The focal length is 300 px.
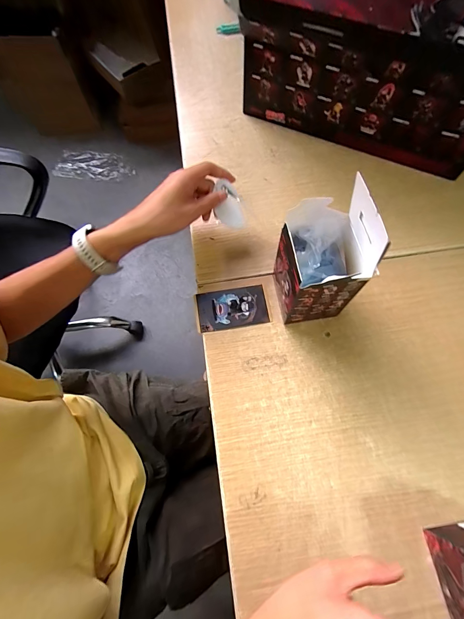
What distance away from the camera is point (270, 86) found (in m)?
0.468

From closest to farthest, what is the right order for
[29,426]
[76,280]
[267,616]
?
[267,616], [29,426], [76,280]

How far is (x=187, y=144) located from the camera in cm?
51.7

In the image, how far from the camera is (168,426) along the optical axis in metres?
0.503

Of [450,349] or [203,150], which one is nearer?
[450,349]

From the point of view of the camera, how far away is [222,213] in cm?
42.3

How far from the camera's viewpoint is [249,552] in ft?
1.059

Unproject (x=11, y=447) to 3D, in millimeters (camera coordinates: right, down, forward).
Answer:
(-223, 140, 304)

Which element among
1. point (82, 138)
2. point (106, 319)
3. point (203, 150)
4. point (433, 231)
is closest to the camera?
point (433, 231)

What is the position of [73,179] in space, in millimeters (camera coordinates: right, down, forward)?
(-728, -600, 1382)

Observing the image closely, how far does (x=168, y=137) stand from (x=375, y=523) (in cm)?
159.3

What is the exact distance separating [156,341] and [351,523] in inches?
36.64

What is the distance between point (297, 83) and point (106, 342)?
103.6 cm

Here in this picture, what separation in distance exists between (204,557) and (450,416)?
397 mm

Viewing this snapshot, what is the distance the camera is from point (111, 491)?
43.4 centimetres

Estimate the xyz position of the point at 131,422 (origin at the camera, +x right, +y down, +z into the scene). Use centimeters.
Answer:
(-16.4, 18.5, 49.2)

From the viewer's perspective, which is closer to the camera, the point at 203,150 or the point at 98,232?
the point at 98,232

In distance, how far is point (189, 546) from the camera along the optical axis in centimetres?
44.3

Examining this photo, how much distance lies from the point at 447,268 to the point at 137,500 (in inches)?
22.17

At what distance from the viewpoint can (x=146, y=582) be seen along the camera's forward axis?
42.2cm

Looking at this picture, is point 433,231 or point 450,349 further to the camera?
point 433,231

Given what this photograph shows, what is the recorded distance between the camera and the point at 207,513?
466 mm

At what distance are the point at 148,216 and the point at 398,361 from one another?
364 mm
